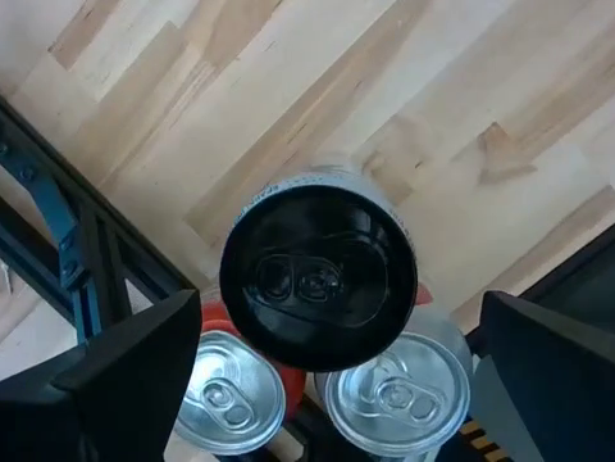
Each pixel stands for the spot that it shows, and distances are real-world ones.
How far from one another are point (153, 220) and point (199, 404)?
0.495 ft

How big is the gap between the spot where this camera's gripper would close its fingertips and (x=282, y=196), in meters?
0.033

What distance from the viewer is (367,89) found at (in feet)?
0.813

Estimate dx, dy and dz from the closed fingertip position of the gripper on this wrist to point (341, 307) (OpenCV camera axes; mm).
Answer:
(0, 1, 7)

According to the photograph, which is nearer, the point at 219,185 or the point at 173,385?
the point at 173,385

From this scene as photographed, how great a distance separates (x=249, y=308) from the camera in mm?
119

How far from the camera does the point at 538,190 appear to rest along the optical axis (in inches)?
10.00

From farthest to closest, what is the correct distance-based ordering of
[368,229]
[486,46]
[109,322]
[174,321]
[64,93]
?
[64,93] > [486,46] > [109,322] > [368,229] > [174,321]

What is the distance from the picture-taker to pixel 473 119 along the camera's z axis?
0.247 metres

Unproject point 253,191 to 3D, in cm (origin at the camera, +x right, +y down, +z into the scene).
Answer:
(-3.5, -2.5, 27.0)

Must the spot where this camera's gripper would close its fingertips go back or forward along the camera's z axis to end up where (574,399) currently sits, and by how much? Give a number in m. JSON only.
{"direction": "back", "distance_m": 0.035}

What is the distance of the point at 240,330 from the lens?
0.120 m

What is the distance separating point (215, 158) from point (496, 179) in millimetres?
176

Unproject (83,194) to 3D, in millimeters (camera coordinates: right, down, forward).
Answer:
(-144, -23, 265)

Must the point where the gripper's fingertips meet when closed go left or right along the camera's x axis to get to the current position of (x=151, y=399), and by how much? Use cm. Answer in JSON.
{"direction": "left", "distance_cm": 3.9}

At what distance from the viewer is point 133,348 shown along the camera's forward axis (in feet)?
0.236

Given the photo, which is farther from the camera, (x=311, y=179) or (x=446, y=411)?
(x=446, y=411)

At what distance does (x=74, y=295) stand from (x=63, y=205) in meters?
0.056

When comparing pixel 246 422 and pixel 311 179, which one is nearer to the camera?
pixel 311 179

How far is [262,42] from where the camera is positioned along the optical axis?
9.71 inches

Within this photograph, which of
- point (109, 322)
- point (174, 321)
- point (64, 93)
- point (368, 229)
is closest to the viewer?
point (174, 321)

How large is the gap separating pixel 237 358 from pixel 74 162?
198 mm

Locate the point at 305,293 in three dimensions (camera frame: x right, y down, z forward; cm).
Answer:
(-0.1, 1.7, 11.6)

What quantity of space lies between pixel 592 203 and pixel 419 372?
0.179m

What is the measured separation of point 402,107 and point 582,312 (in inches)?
6.93

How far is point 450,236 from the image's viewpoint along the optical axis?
266 mm

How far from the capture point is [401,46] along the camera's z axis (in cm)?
24.0
